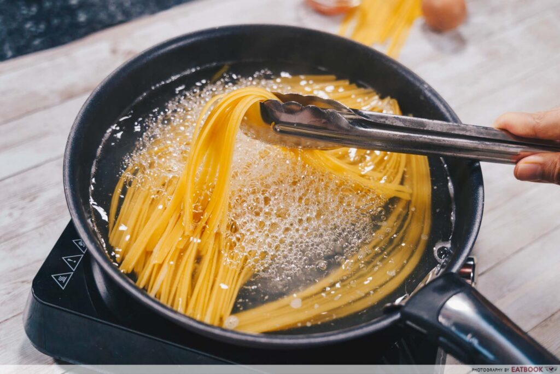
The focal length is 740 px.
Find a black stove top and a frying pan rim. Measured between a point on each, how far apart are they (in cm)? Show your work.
Black stove top: pixel (158, 340), depth ≈ 47.5 cm
Frying pan rim: pixel (181, 317), depth ≈ 44.2 cm
Offset in the image plane ≈ 2.8 cm
Depth offset = 47.5 - 44.2 = 3.3 cm
Total distance = √(offset in the image plane² + depth offset²) = √(2.8² + 3.3²) = 4.3 cm
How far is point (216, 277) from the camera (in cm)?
50.9
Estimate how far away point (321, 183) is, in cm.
55.5
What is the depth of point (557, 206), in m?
0.631
